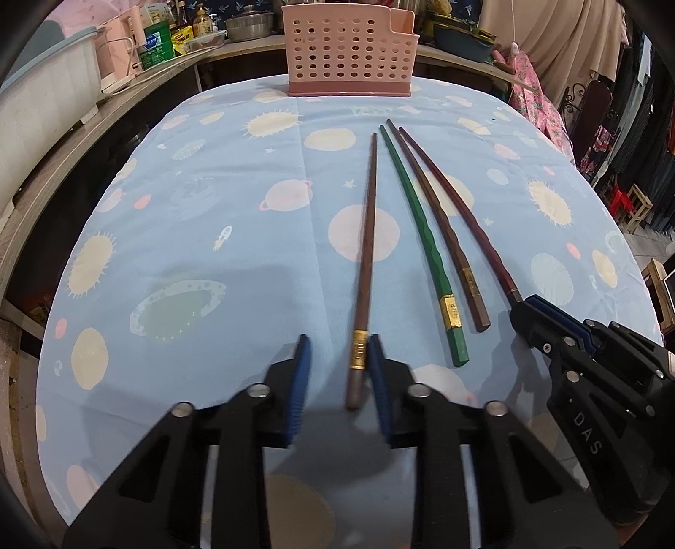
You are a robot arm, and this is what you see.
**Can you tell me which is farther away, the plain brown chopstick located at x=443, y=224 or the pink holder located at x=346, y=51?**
the pink holder

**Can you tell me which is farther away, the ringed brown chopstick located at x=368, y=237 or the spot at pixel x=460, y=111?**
the spot at pixel x=460, y=111

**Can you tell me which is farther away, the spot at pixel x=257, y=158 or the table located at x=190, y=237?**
the spot at pixel x=257, y=158

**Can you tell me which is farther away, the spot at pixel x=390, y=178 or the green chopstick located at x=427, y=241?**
the spot at pixel x=390, y=178

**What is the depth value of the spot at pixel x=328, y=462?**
about 3.9 inches

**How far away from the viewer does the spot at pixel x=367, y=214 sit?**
about 6.9 inches

